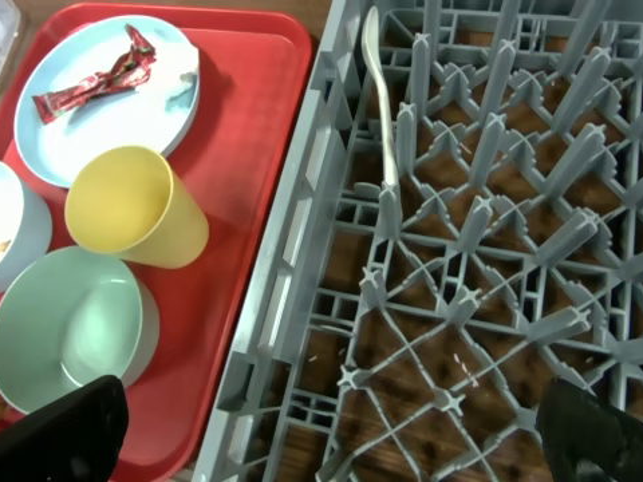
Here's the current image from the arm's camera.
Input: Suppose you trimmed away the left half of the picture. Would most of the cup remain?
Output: no
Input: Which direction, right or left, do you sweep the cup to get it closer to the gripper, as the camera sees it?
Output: right
